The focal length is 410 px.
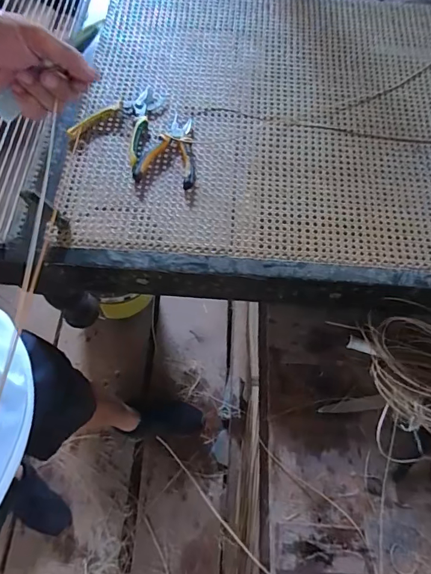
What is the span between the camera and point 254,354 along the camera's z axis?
4.270 ft

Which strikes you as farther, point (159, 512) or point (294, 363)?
point (159, 512)

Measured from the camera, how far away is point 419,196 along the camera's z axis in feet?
2.327

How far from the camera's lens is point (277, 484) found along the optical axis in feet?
2.000

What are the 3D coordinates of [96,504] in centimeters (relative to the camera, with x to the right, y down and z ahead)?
(-33.2, 60.4, 113.9)

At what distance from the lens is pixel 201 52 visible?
2.798 feet

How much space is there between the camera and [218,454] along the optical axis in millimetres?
1225

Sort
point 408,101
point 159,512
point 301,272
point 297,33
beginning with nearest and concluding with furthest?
point 301,272, point 408,101, point 297,33, point 159,512

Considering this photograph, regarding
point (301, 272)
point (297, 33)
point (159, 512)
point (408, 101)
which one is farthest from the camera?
point (159, 512)

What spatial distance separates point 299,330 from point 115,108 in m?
0.530

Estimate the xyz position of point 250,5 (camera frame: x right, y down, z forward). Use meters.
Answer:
(0.078, -0.627, 0.912)

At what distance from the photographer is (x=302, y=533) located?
56.5 centimetres

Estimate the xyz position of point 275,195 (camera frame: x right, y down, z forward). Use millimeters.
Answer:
(104, -156, 704)

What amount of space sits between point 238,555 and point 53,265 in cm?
93.7

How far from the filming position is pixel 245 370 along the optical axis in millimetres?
1296

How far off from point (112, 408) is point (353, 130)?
854mm

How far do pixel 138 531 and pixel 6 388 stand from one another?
847 mm

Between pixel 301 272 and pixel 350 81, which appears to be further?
pixel 350 81

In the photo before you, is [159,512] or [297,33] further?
[159,512]

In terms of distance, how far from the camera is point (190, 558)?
3.596 ft

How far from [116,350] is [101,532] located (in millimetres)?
512

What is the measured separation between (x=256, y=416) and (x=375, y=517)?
62.6cm

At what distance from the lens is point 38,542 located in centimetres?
107.5
